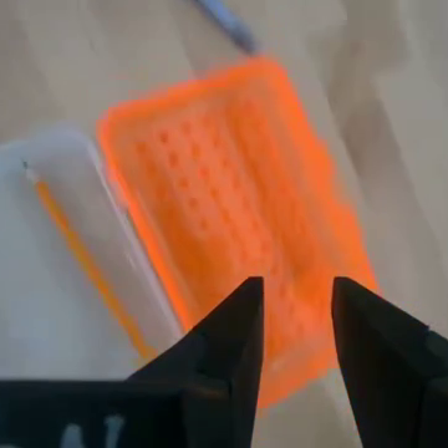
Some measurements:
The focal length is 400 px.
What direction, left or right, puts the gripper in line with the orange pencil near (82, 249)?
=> left
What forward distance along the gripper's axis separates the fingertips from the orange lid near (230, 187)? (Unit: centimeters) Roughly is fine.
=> 19 centimeters
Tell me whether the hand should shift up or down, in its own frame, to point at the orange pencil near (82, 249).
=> down
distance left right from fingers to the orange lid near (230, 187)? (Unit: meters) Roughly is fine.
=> left: 0.04 meters
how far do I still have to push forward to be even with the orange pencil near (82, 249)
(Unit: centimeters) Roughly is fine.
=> 15 centimeters
